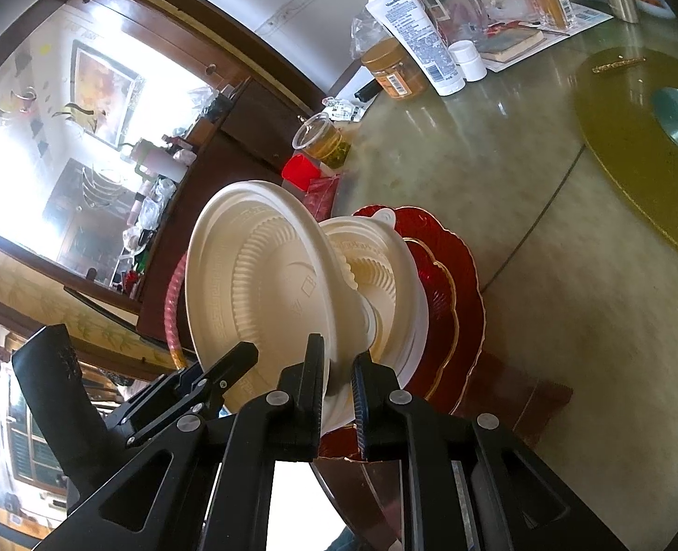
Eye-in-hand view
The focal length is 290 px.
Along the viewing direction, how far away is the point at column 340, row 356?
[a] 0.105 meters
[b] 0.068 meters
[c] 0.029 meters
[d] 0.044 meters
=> [a] 0.105 meters
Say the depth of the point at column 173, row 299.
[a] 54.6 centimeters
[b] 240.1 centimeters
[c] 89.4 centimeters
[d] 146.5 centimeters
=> [c] 89.4 centimeters
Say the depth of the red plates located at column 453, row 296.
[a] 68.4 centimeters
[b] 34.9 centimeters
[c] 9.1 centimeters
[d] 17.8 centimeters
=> [d] 17.8 centimeters
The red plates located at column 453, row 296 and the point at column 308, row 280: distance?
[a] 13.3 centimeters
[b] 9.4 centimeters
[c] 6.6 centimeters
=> [b] 9.4 centimeters
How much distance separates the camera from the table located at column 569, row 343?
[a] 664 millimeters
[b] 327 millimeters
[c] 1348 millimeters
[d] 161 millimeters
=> [d] 161 millimeters
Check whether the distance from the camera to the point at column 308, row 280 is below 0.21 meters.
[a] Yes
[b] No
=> [a] Yes
